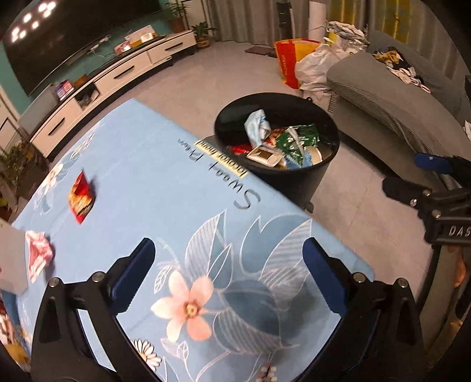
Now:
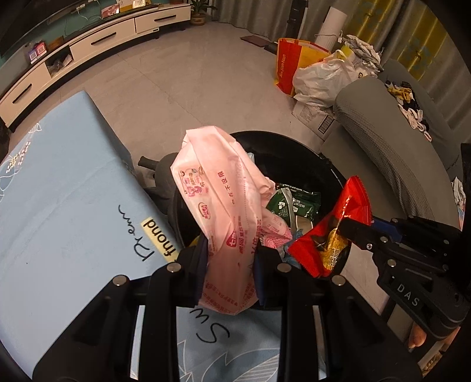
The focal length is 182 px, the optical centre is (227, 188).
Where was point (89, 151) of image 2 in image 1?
[151, 122]
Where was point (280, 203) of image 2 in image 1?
[289, 138]
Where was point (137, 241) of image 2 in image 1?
[192, 152]
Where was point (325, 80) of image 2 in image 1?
[319, 65]
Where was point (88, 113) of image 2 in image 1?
[144, 107]
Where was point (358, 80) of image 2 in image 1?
[347, 57]
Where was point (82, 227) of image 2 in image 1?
[150, 157]
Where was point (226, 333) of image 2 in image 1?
[257, 198]
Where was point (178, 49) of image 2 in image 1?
[193, 71]
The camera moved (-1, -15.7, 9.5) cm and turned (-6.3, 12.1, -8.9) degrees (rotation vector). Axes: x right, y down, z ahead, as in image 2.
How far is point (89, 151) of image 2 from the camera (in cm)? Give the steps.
Same point in image 1: (151, 122)
Lens distortion: too large to triangulate
Depth ≈ 19.9 cm
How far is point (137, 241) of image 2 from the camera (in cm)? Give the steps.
Same point in image 1: (192, 152)
Lens distortion: too large to triangulate
Depth ≈ 16.6 cm
